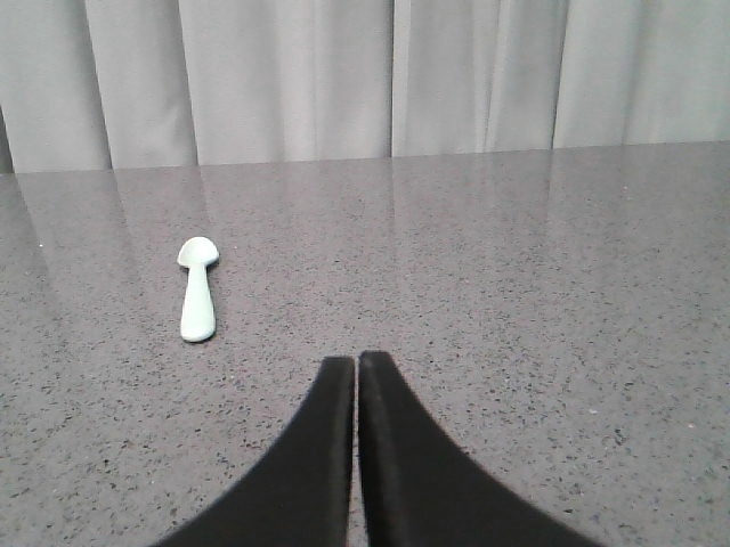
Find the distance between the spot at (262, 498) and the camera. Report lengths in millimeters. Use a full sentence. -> Seen from the camera, the spot at (262, 498) lies at a depth of 68 millimeters.
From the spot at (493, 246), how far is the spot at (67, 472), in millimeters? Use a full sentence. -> The segment joining the spot at (493, 246) and the spot at (67, 472) has a length of 350 millimeters.
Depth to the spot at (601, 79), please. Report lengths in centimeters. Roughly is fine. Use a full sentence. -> The spot at (601, 79) appears at a camera distance of 76 centimeters.
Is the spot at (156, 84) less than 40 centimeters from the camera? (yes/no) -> no
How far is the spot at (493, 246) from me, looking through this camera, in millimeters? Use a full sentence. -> Looking through the camera, the spot at (493, 246) is about 482 millimeters away.
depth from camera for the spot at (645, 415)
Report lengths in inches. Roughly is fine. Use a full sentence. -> The spot at (645, 415) has a depth from the camera of 11 inches.
